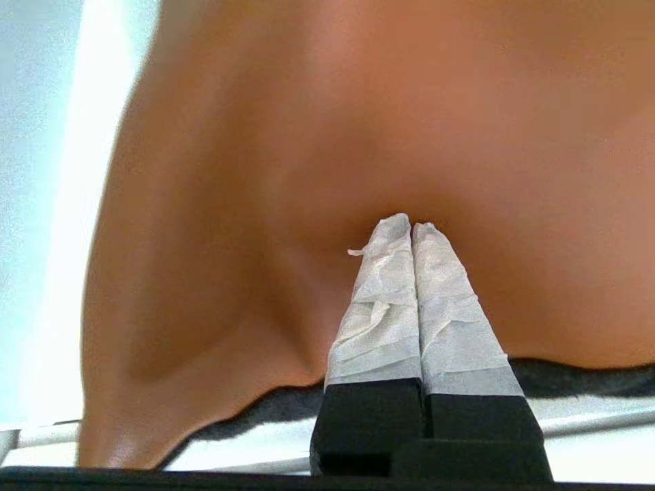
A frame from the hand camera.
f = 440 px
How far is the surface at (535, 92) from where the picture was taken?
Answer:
15.0 cm
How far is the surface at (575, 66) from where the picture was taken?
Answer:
14.5 cm
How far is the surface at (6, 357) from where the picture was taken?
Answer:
19.0 cm
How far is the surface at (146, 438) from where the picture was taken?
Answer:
20.0 cm
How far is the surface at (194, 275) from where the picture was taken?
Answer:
17.2 cm
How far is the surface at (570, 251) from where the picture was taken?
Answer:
16.9 cm
